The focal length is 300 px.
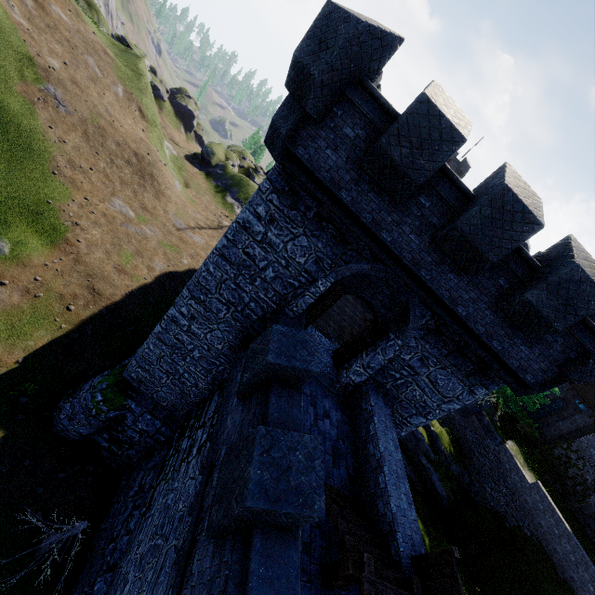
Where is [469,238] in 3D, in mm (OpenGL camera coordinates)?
(4001, 1370, -6902)

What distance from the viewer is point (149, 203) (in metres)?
26.4

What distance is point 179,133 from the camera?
5359 cm

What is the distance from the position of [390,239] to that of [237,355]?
6.54m

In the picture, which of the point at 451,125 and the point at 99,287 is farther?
the point at 99,287

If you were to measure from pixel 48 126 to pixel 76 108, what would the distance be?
396 centimetres

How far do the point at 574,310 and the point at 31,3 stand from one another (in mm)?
43530

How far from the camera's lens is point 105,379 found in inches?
520

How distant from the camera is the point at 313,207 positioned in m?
8.38

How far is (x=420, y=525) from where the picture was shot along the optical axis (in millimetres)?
23094

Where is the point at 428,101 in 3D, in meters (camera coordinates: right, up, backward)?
(2.63, 3.94, -5.98)

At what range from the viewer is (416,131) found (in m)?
6.24

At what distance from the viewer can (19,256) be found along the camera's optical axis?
649 inches

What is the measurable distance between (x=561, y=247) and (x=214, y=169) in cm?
4441

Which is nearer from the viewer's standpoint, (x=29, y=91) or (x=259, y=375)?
(x=259, y=375)

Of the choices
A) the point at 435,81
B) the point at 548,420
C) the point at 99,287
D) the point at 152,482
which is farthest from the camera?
the point at 548,420

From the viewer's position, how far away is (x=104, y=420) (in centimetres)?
1313

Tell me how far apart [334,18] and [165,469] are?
15.0 meters

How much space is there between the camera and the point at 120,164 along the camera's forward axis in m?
25.6

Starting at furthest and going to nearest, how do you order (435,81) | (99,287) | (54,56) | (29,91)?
1. (54,56)
2. (29,91)
3. (99,287)
4. (435,81)

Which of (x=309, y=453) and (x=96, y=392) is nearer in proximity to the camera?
(x=309, y=453)

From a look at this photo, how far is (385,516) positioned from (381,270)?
21.0 ft

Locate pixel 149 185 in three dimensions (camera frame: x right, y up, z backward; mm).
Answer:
(-13536, 10226, -27156)
